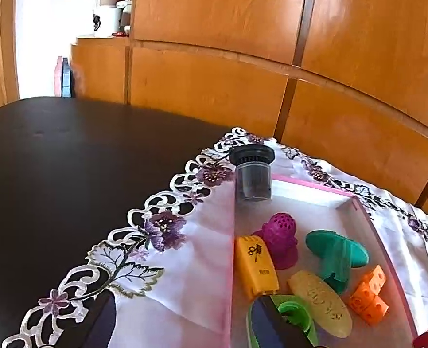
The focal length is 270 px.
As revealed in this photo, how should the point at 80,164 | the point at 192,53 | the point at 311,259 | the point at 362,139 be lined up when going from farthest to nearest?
the point at 192,53, the point at 362,139, the point at 80,164, the point at 311,259

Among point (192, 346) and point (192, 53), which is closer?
point (192, 346)

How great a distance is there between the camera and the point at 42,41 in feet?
4.03

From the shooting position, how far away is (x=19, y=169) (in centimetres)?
35.1

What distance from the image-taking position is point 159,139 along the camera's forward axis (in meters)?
0.49

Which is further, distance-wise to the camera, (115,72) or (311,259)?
(115,72)

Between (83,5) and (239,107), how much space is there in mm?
1090

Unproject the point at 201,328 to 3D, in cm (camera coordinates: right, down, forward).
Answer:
(-0.8, 12.0, 18.9)

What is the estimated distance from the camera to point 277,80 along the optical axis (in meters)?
0.54

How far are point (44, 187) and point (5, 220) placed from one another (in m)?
0.08

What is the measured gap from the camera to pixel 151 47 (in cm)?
59.5

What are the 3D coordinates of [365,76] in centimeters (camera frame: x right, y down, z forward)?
(30.6, -21.0, 46.7)

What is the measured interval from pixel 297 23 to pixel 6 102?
1786mm

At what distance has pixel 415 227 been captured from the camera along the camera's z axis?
0.40m

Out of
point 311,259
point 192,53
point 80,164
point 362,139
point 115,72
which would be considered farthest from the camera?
point 115,72

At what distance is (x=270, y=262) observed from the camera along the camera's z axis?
0.22 meters

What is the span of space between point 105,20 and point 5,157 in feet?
1.70

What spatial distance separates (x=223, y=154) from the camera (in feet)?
1.50

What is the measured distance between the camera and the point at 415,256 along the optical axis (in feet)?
1.08

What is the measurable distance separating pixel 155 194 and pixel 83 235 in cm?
10.9

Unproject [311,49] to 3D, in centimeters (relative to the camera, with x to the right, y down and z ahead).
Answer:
(19.7, -25.7, 48.6)

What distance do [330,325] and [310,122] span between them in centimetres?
45.0

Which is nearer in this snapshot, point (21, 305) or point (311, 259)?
point (21, 305)
